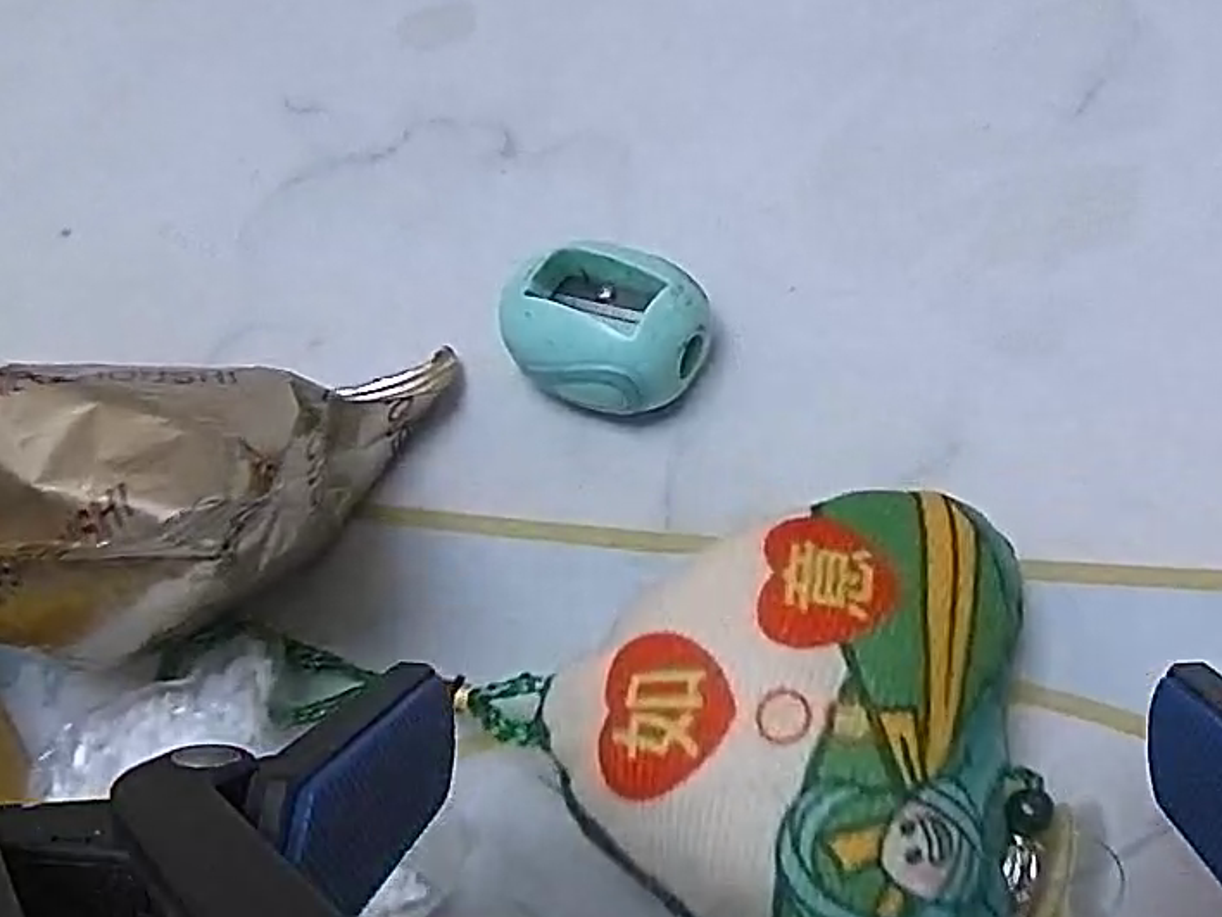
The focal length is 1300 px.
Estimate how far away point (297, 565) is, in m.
0.201
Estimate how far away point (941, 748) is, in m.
0.160
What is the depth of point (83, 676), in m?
0.211
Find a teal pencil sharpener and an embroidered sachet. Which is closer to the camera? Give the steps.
Teal pencil sharpener: pixel (608, 328), depth ~ 22.0 cm
Embroidered sachet: pixel (832, 760), depth ~ 15.4 cm
Comparison: 15.4 < 22.0
Closer: embroidered sachet
